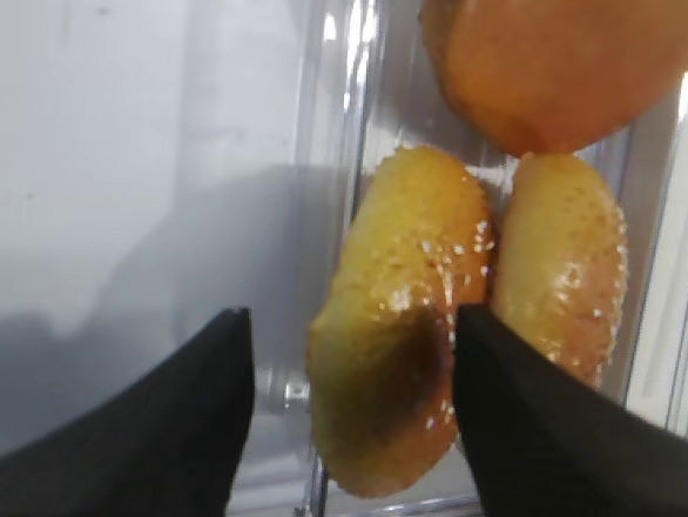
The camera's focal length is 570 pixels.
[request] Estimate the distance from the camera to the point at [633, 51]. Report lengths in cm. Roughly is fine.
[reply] 17 centimetres
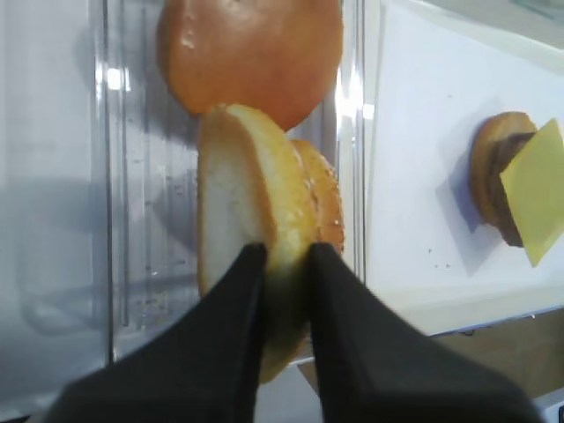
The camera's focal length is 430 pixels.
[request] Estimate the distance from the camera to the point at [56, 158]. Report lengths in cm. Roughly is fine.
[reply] 20 centimetres
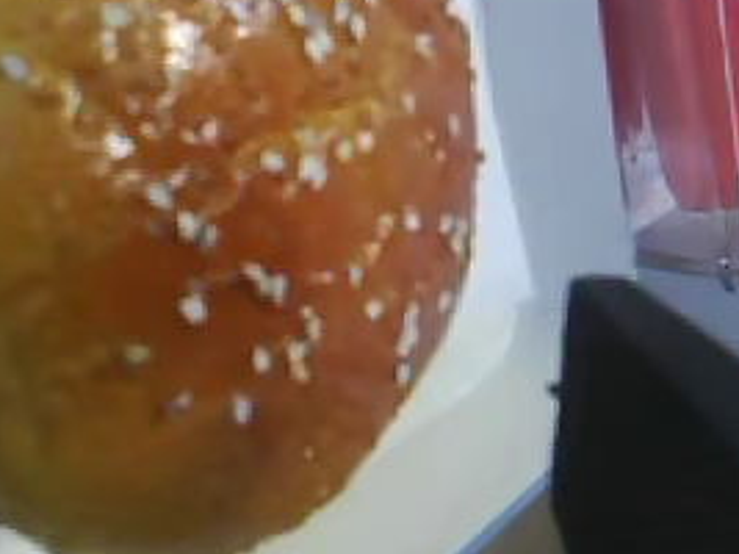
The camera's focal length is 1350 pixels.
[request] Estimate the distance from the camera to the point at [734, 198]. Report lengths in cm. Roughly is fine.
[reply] 30 centimetres
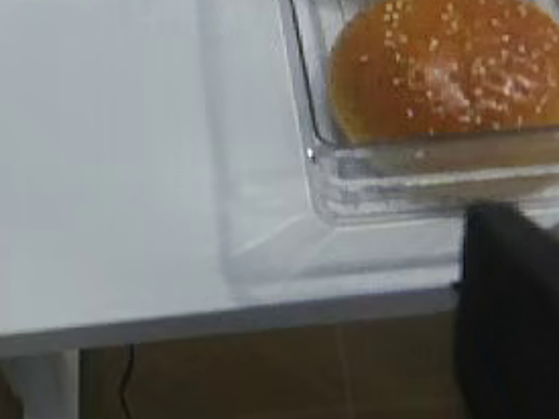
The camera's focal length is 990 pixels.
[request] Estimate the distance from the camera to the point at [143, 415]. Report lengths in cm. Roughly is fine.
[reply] 118 centimetres
